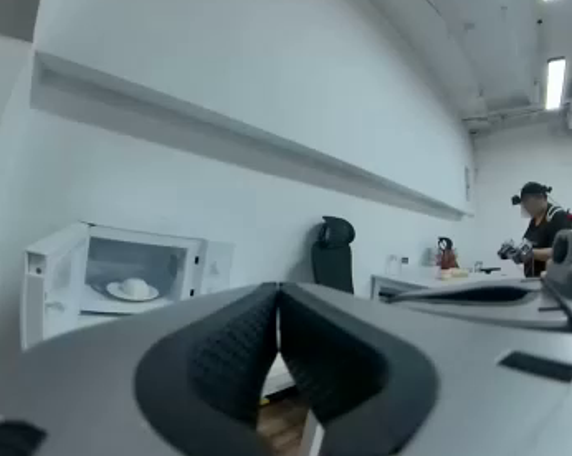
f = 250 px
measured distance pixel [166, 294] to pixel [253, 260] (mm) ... 501
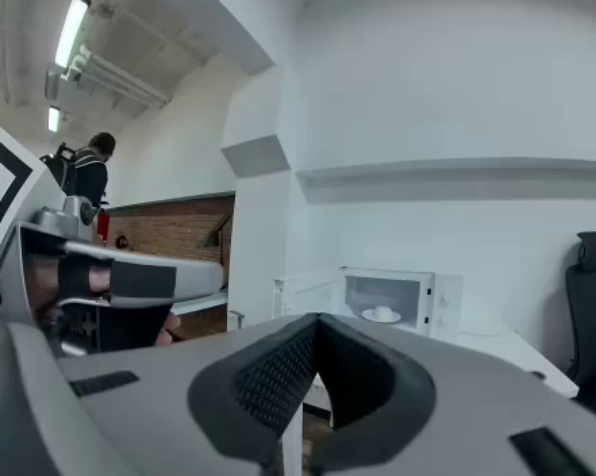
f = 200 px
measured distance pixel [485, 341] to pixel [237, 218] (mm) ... 1460
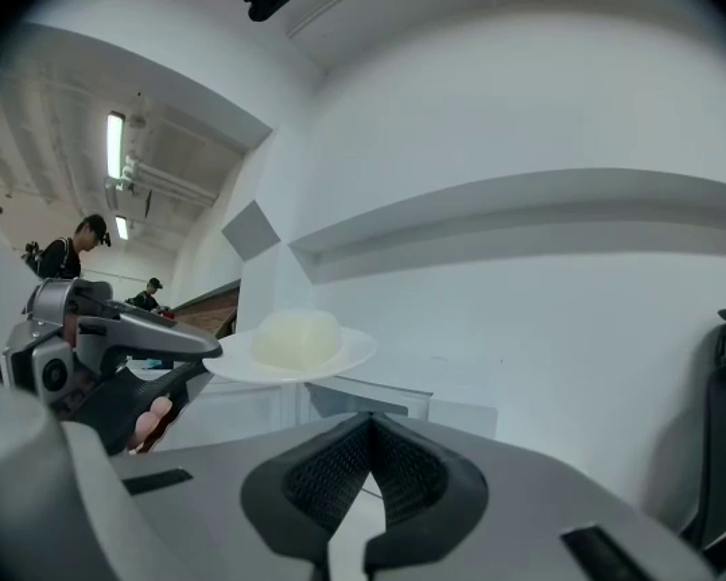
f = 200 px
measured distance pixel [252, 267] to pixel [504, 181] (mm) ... 1051
